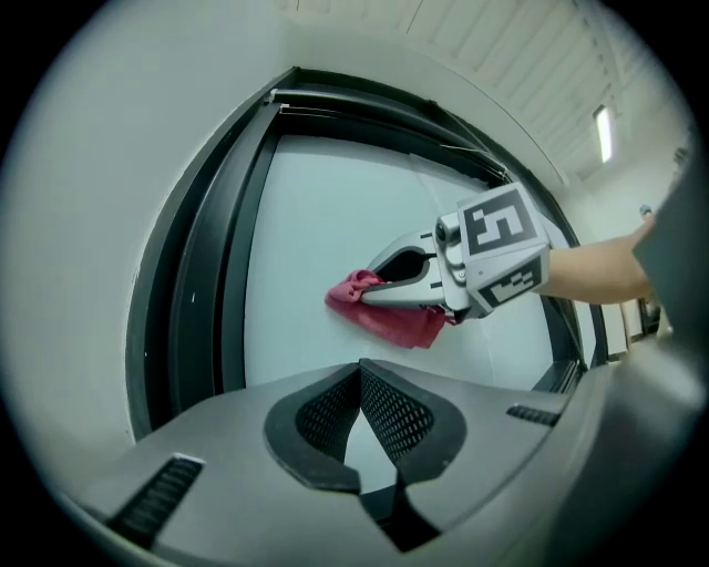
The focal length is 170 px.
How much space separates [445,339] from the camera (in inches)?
9.40

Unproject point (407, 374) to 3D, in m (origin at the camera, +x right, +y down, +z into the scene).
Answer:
(0.028, 0.051, 0.083)

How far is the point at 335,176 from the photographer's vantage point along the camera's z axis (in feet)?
1.012

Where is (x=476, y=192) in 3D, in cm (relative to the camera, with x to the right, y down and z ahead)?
(43.4, -32.9, 48.5)

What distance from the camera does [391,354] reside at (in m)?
0.209

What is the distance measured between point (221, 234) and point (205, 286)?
51 millimetres

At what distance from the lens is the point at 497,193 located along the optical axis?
0.328 feet

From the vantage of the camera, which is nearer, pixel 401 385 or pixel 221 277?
pixel 401 385

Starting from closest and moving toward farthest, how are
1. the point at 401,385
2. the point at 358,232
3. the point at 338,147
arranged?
the point at 401,385 → the point at 358,232 → the point at 338,147

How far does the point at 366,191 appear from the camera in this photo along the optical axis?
1.029 feet

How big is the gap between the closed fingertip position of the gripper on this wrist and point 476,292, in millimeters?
93

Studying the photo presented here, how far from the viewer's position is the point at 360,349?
20.2cm

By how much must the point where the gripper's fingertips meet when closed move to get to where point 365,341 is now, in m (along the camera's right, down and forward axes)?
(0.003, 0.022, 0.097)

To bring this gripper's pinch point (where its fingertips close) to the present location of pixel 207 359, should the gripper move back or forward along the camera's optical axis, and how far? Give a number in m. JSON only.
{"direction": "back", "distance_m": 0.020}

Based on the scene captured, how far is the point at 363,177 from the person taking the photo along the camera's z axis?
32.9cm

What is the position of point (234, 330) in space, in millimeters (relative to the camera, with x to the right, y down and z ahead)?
(-124, 49, 144)

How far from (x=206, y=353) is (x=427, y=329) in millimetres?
217

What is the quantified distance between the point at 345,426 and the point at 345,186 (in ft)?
1.169

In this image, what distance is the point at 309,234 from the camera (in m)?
0.243

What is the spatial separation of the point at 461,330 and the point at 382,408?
23.7 centimetres

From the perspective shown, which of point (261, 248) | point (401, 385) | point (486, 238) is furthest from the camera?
point (261, 248)

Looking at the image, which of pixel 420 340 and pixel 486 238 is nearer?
pixel 486 238

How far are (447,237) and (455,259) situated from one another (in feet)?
0.073

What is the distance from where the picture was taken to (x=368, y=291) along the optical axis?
18.7cm

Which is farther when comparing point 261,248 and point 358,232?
point 358,232

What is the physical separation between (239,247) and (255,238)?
5.9 centimetres

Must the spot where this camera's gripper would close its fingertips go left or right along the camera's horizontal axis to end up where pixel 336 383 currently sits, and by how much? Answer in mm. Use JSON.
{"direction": "left", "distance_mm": 19}
